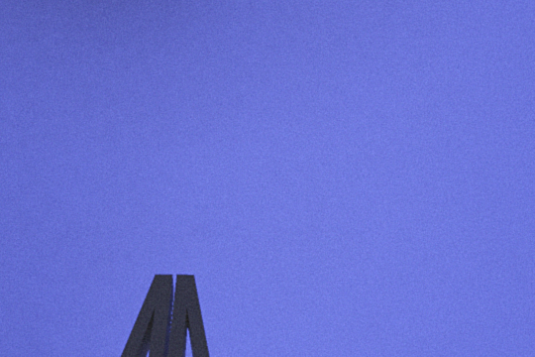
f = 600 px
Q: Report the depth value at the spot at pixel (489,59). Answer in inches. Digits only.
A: 7.8
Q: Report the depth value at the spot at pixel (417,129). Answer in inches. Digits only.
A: 8.5
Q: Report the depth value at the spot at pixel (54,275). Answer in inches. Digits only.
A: 10.6
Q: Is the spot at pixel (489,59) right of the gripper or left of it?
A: right
